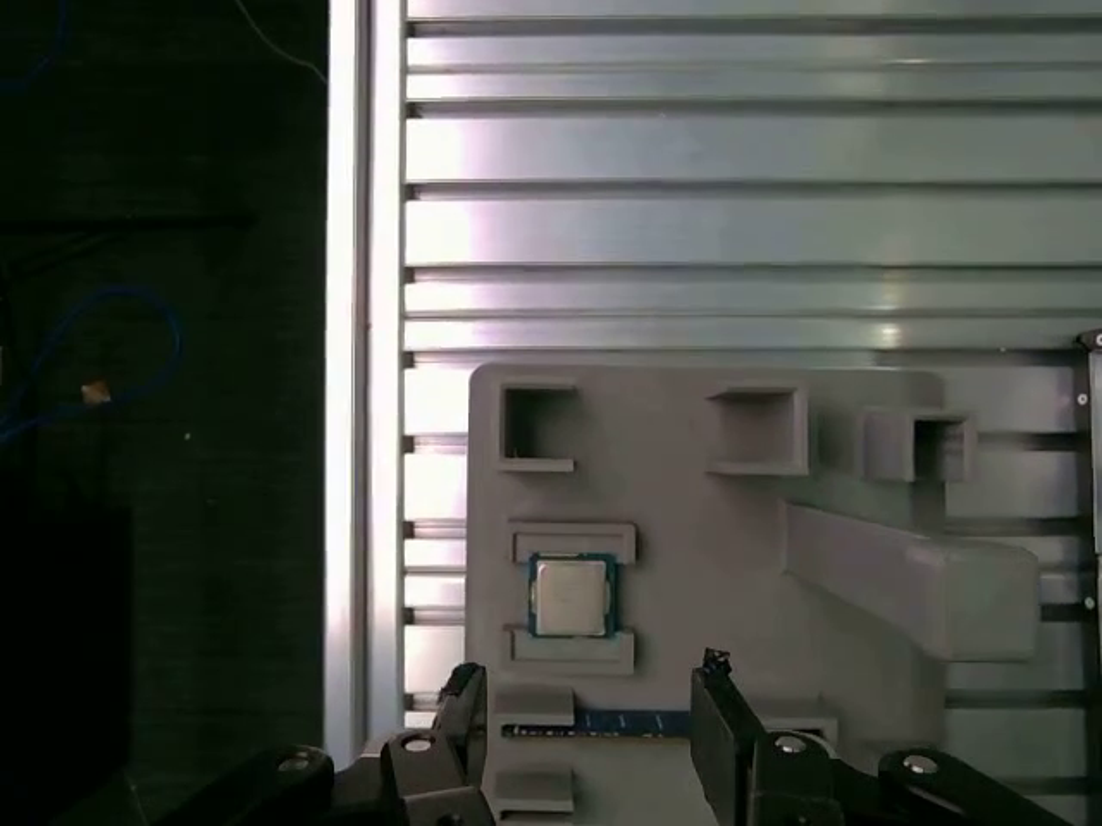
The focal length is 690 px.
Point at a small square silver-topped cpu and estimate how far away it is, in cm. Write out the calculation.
Position in the image: (570, 597)
Edges: (529, 595), (615, 595)
Apparent size = 615 - 529 = 86 px
True size ≈ 3.8 cm
Depth = focal length * true size / apparent size = 690 * 3.8 / 86 = 30.5 cm
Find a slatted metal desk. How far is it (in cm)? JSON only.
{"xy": [741, 224], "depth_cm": 32.3}
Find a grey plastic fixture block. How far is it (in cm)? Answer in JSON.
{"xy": [689, 499], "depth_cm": 31.2}
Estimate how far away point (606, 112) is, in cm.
32.7
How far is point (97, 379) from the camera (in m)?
1.197
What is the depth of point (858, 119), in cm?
32.4
